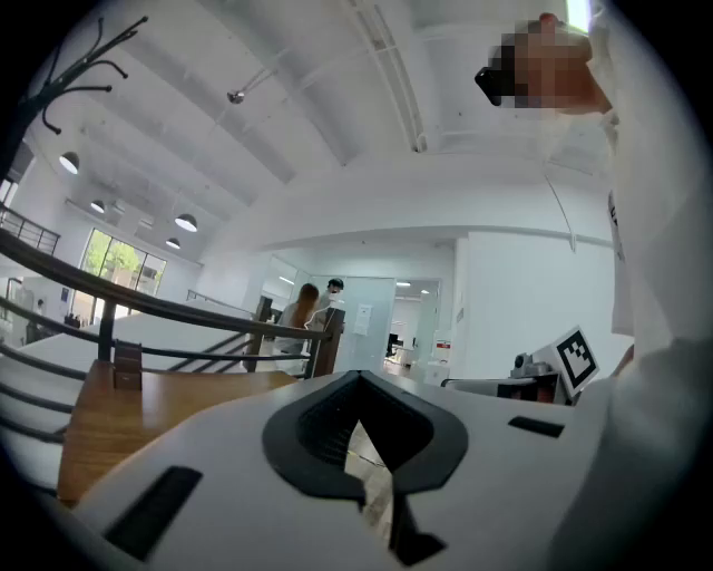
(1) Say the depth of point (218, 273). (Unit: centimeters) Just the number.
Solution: 398
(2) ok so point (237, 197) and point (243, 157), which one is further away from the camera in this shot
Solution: point (237, 197)
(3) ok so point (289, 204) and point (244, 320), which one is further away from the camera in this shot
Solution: point (289, 204)
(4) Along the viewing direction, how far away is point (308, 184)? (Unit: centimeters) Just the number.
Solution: 271
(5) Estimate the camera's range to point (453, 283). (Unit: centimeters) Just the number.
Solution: 309
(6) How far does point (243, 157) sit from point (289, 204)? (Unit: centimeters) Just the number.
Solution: 149
